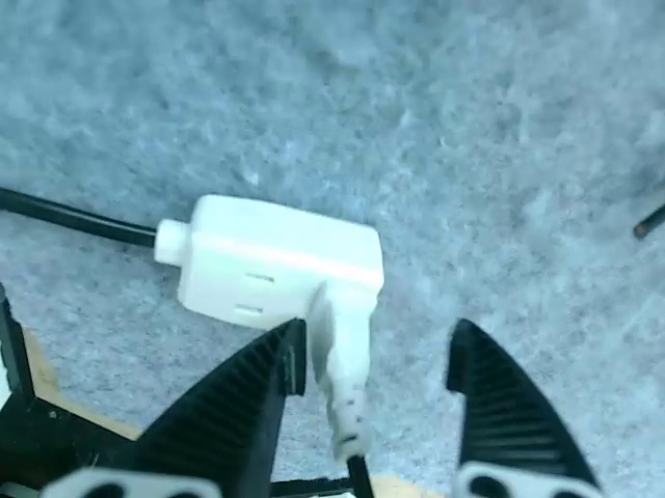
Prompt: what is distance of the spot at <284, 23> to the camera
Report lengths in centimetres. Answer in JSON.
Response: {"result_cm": 10.0}

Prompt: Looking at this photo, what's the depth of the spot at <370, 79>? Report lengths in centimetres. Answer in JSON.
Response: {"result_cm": 10.7}

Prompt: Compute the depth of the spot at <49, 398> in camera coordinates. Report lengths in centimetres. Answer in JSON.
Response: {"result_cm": 18.2}

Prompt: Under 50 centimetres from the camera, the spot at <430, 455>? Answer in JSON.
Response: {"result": true}

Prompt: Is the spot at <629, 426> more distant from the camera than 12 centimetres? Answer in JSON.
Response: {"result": true}

